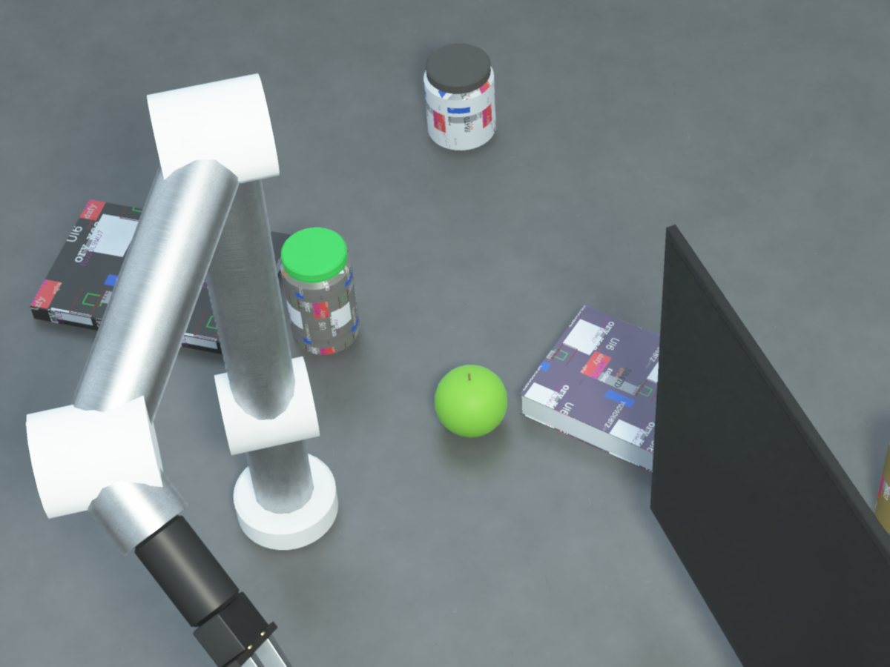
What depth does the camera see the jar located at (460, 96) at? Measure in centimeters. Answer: That's 211 cm.
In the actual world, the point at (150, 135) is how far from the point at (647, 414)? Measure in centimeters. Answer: 74 cm or so.
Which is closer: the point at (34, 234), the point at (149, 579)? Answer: the point at (149, 579)
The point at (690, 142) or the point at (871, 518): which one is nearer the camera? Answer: Going with the point at (871, 518).
